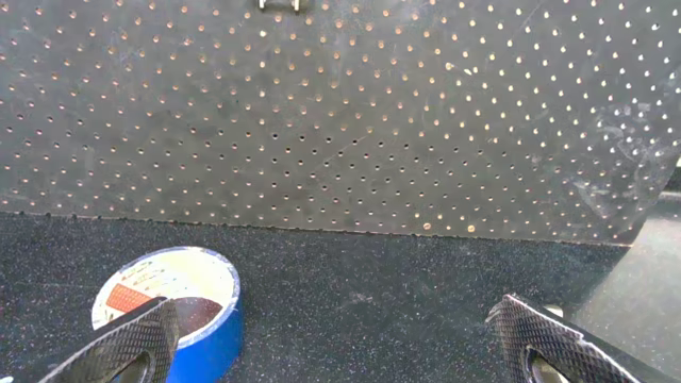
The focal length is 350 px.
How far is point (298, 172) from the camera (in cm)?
34.5
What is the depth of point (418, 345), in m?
0.267
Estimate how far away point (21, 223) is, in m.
0.342
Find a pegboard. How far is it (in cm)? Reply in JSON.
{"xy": [431, 117], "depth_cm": 31.8}
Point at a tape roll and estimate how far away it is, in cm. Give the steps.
Position in the image: (187, 275)
Endpoints: (124, 266), (239, 351)
Apparent size = √((239 − 124)² + (351 − 266)²) = 143 px
Physical size ≈ 9.7 cm
Distance from the camera = focal length × physical size / apparent size = 350 × 9.7 / 143 = 23.7 cm
